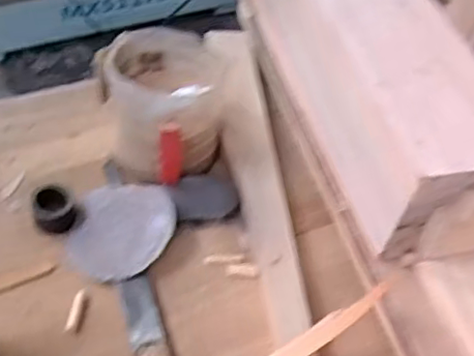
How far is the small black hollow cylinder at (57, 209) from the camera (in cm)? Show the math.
Opposite edges: (54, 184), (54, 234)
True span ≈ 5.3 cm
Span in the image = 234 - 184 = 50 px
Focal length ≈ 630 px
Distance from the camera = focal length * true span / span in the image = 630 * 5.3 / 50 = 66.8 cm
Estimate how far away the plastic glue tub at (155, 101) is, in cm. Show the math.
Opposite edges: (156, 26), (156, 182)
True span ≈ 17.0 cm
Span in the image = 182 - 26 = 156 px
Distance from the camera = focal length * true span / span in the image = 630 * 17.0 / 156 = 68.7 cm
